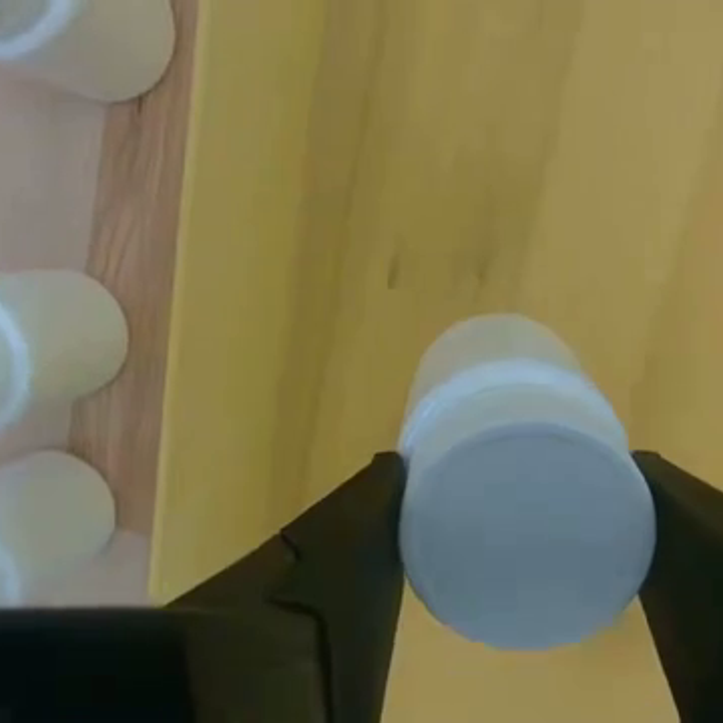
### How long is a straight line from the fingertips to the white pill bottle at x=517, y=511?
0.021 m

